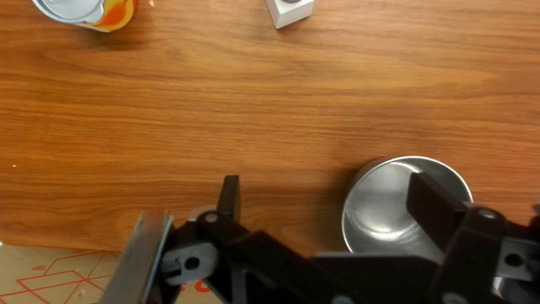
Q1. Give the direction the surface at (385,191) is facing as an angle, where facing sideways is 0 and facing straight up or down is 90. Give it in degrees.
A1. 90

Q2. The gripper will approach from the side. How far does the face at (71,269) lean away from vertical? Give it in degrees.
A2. 30

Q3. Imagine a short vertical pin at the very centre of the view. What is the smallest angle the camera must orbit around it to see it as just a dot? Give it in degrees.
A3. 15

